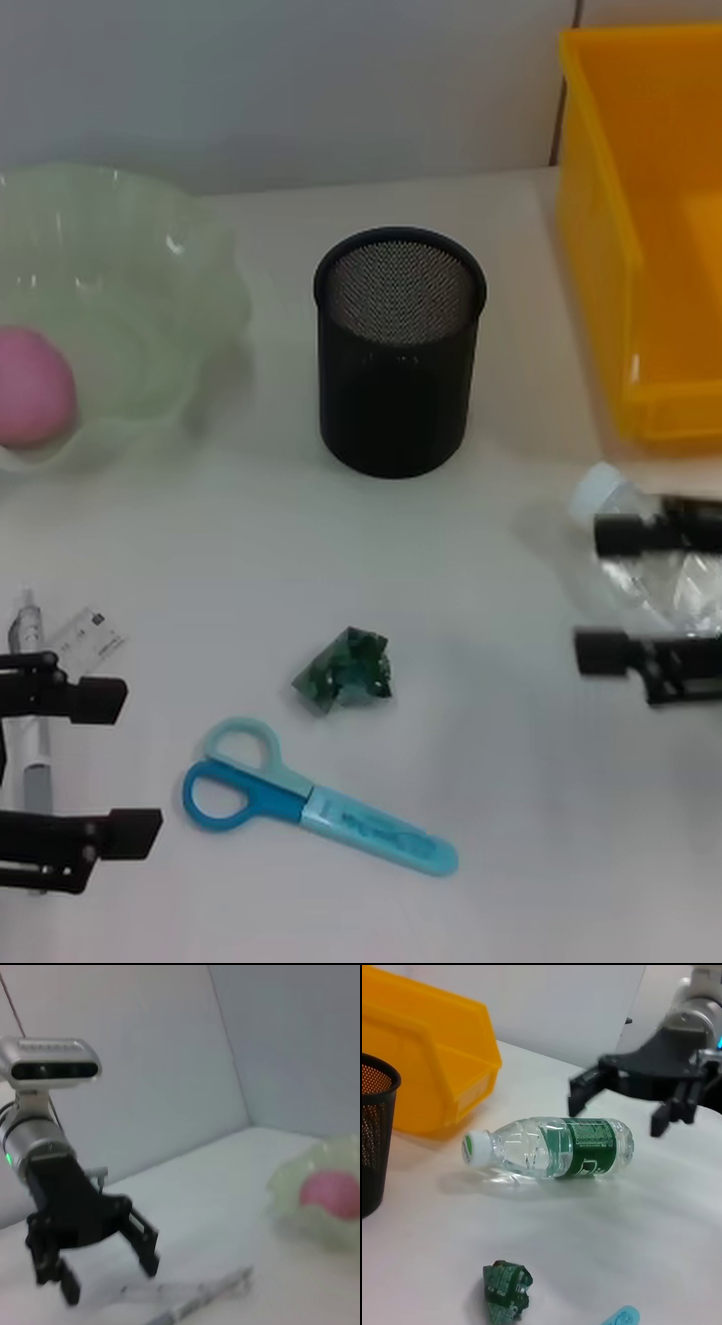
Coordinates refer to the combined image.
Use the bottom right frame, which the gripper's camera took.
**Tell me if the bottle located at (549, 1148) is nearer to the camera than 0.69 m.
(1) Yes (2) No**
1

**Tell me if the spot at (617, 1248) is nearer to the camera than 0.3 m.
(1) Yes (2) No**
2

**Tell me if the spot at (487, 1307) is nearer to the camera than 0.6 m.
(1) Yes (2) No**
1

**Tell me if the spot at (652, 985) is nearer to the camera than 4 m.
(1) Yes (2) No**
1

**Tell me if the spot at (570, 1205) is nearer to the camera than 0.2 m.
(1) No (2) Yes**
1

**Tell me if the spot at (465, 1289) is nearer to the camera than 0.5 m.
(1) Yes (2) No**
1

